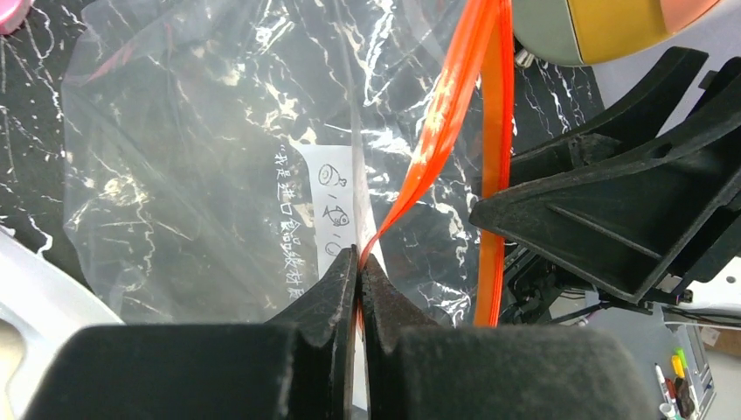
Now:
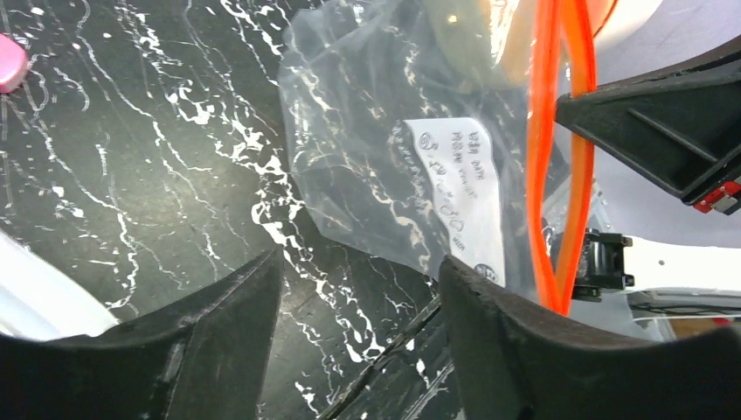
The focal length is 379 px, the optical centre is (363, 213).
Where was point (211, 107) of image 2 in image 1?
[242, 65]
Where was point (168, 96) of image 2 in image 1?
[194, 50]
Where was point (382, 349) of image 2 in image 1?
hidden
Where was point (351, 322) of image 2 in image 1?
hidden
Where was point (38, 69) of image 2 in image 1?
[42, 6]
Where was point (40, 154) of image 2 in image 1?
[46, 111]
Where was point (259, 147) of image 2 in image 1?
[294, 116]
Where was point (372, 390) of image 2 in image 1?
hidden
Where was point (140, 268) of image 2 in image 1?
[157, 248]
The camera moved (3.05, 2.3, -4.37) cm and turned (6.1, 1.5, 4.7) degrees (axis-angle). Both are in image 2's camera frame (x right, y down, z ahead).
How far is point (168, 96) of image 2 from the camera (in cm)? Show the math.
Match in image 1: (194, 50)
Lens distortion: small
With the camera's turn undone = (194, 50) rotated by (-6.1, -1.5, -4.7) degrees = (178, 108)
Shift in y = 108 − 96 = 12 px
Pixels from centre = 108 − 213 = -105 px
Depth = (focal length × move down − pixels from centre × move ahead) / shift = (379 × 2.3 − (-105) × (-4.37)) / 12 = (871.7 − 458.85) / 12 = 412.85 / 12 = 34.4 cm
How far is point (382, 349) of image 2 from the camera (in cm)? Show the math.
Match in image 1: hidden, so can't triangulate
Depth by eye ≈ 42.8 cm
